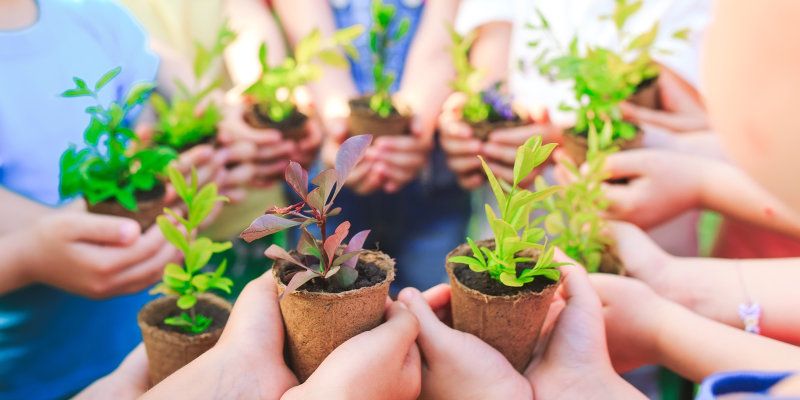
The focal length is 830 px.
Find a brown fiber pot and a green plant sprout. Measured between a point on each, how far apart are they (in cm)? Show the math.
Brown fiber pot: at (330, 316), depth ~ 48.1 cm
Green plant sprout: at (193, 253), depth ~ 54.9 cm
Gap across the image ~ 10.2 cm
Depth gap = 54.9 - 48.1 = 6.8 cm
Distance = sqrt(gap across the image**2 + depth gap**2) = sqrt(10.2**2 + 6.8**2) = 12.3 cm
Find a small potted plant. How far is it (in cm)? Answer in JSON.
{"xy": [323, 267], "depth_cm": 48.4}
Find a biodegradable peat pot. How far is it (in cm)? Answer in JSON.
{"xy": [499, 310], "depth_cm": 51.2}
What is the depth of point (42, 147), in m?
0.748
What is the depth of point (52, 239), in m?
0.673
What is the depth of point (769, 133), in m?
0.375
